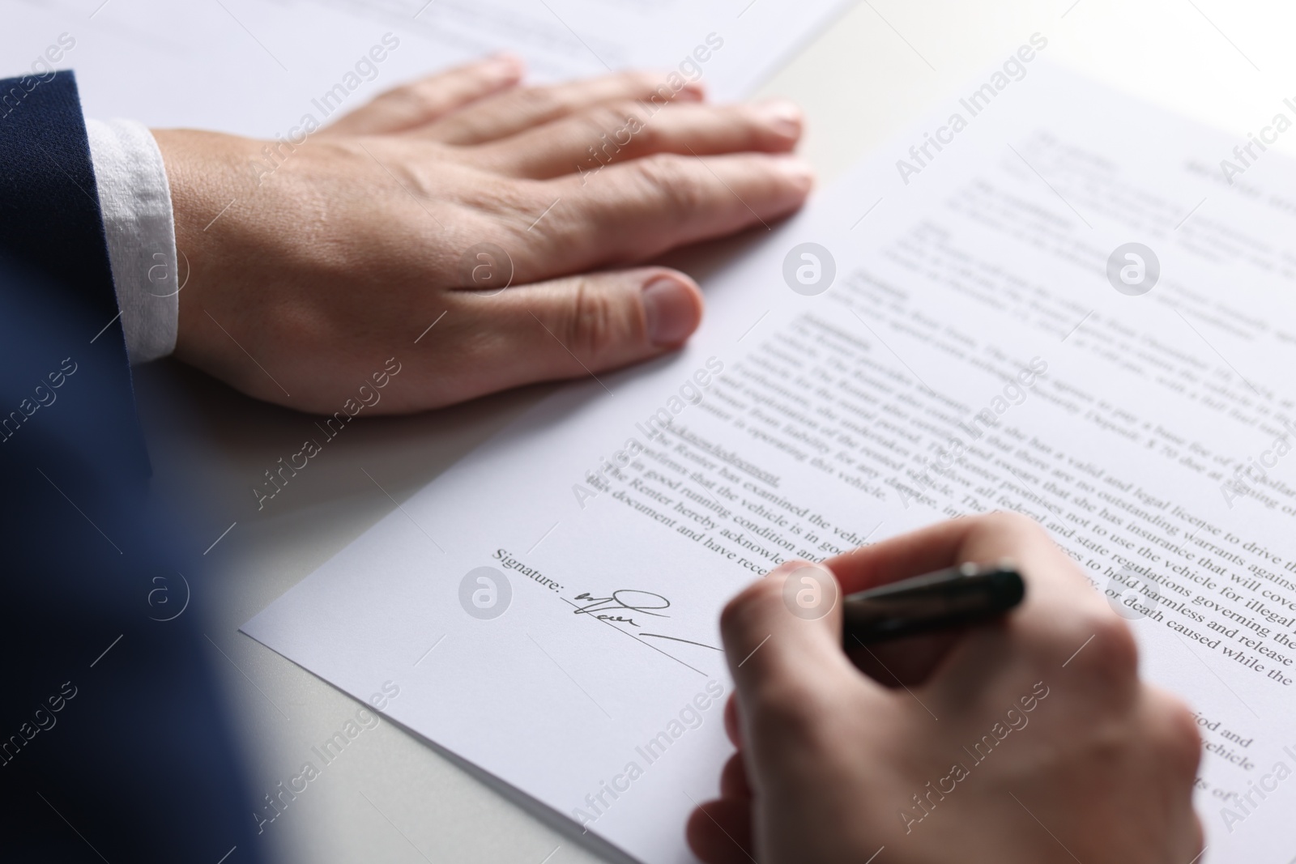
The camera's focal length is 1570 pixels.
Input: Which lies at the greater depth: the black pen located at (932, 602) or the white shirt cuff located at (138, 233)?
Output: Checking the black pen located at (932, 602) against the white shirt cuff located at (138, 233), the farther from the camera turns out to be the white shirt cuff.
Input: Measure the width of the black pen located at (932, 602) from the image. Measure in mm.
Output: A gripper closing on the black pen located at (932, 602) needs an opening of about 14 millimetres.
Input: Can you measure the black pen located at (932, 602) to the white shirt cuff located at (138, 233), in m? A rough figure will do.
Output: Measured point to point, the black pen located at (932, 602) and the white shirt cuff located at (138, 233) are 0.27 metres apart.
